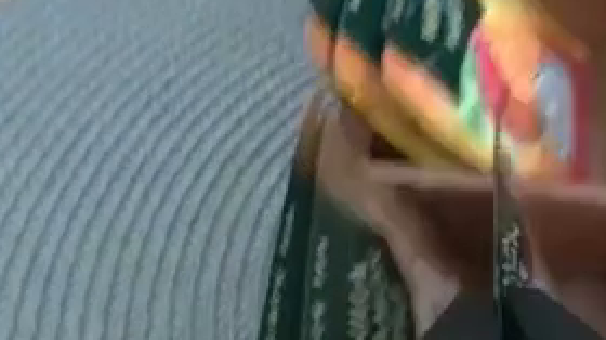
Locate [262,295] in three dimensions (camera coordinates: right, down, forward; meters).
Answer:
(-0.009, 0.031, 0.177)

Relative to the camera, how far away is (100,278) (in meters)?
0.184

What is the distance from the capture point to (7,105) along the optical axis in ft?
0.705

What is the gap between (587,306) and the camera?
0.147m

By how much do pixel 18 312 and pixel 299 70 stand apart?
98 millimetres

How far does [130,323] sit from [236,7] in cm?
10.4

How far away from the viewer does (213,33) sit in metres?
0.224

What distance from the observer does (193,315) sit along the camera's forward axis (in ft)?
0.579

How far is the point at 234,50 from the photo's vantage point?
8.64 inches

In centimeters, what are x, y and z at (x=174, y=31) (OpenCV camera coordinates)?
(-3.8, -4.2, 22.5)

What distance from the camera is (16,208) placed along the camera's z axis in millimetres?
197

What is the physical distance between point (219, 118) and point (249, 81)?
0.015 meters

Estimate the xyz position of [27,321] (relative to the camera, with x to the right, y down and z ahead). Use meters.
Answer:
(-0.064, 0.036, 0.180)

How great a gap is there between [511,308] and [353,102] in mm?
59

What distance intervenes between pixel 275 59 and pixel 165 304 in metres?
0.080

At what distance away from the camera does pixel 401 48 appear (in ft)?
0.474

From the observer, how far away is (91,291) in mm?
183

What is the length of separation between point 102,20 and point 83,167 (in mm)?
53
